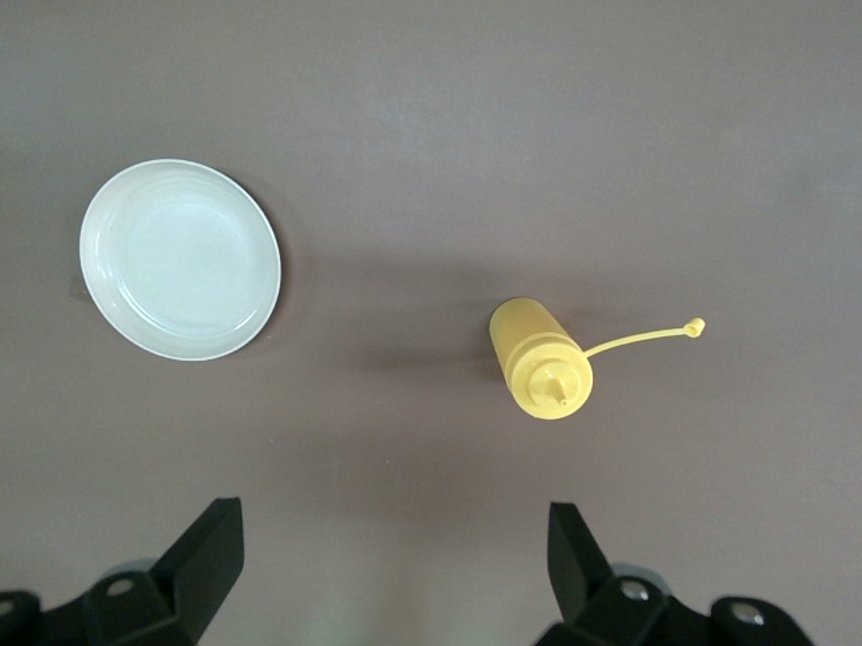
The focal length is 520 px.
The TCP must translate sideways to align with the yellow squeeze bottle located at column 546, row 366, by 0.094m to the right.
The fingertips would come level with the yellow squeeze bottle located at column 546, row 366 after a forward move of 0.218m.
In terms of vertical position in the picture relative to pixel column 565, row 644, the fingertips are further up.
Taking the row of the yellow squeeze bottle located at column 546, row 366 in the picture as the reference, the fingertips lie below it.
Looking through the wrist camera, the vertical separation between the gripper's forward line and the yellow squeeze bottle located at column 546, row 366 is 0.004m up.
